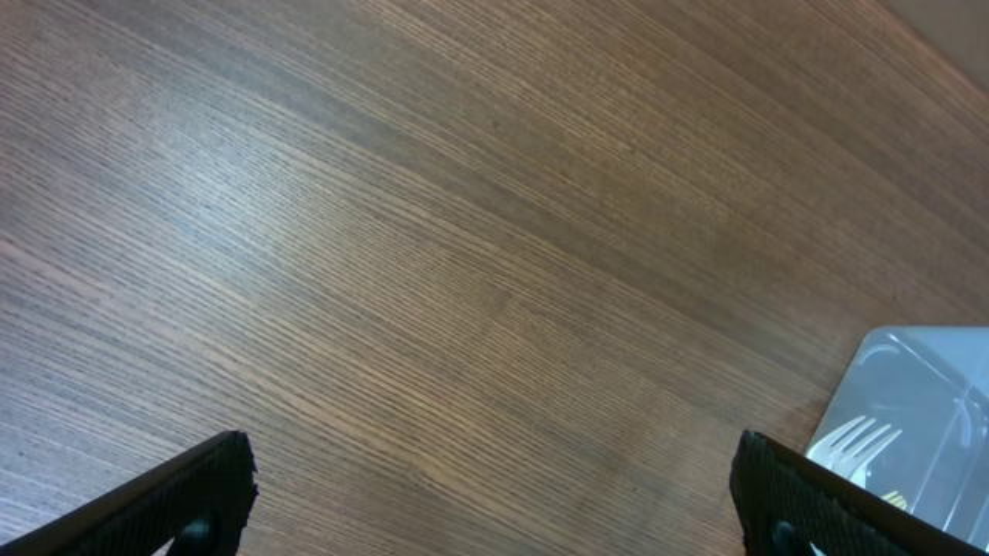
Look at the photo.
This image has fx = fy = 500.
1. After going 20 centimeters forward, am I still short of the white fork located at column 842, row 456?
No
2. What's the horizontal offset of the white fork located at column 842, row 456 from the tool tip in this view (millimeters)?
My estimate is 204 millimeters right.
